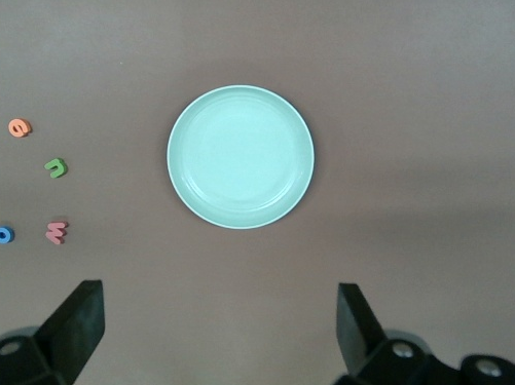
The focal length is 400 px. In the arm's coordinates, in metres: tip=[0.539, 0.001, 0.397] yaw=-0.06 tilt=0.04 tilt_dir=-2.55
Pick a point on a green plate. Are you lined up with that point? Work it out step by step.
Green plate: at (241, 156)
Where the gripper would land: (249, 149)
Gap right in the image ≈ -0.012 m
Gap up in the image ≈ -0.009 m
Image right, in the arm's axes = (cos(yaw), sin(yaw)) = (cos(-0.06), sin(-0.06)) = (0.998, -0.060)
Image up, in the arm's axes = (-sin(yaw), cos(yaw)) = (0.060, 0.998)
Move = gap right * image right + gap up * image up = -0.012 * (0.998, -0.060) + (-0.009) * (0.060, 0.998) = (-0.013, -0.008) m
New position = tip + move = (0.539, 0.001) + (-0.013, -0.008) = (0.526, -0.007) m
Length of the move = sqrt((-0.013)^2 + (-0.008)^2) = 0.015 m
Lined up (within 0.02 m)? 0.015 < 0.02, so yes
